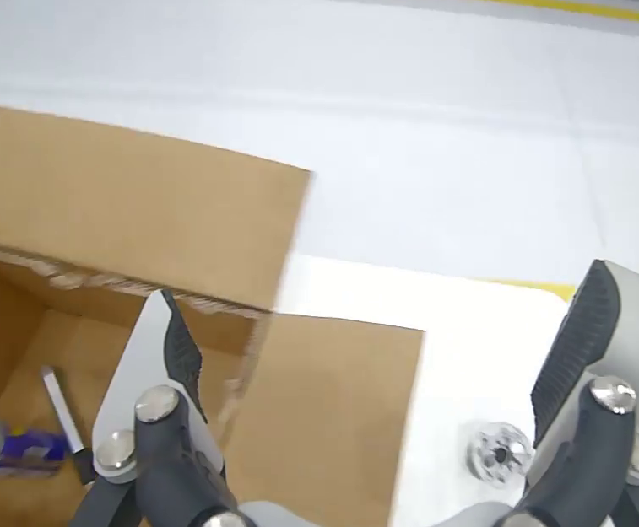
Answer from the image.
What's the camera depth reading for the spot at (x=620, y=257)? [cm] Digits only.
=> 111.9
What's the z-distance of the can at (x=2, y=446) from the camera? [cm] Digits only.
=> 37.4
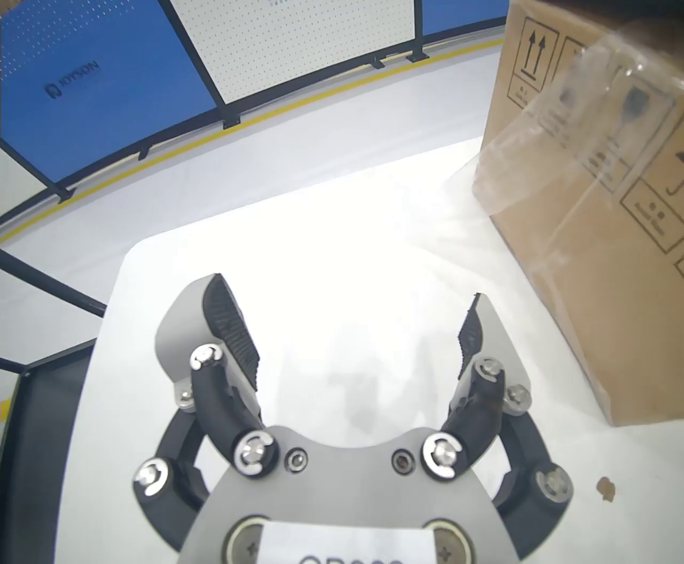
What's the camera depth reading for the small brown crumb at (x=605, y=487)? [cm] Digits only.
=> 13.5
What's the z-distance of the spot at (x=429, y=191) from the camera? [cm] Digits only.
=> 28.8
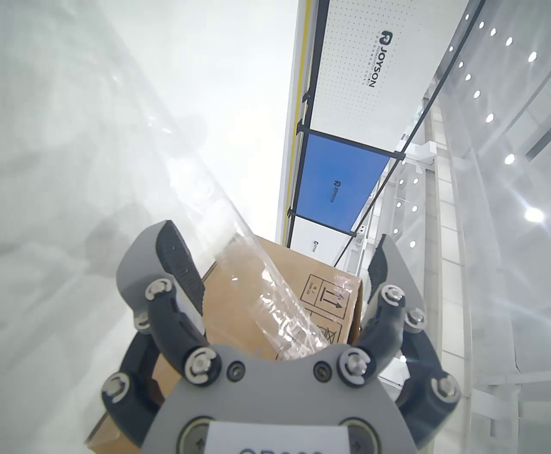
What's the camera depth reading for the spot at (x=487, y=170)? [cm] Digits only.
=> 706.8
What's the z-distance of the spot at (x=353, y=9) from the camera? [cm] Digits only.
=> 140.5
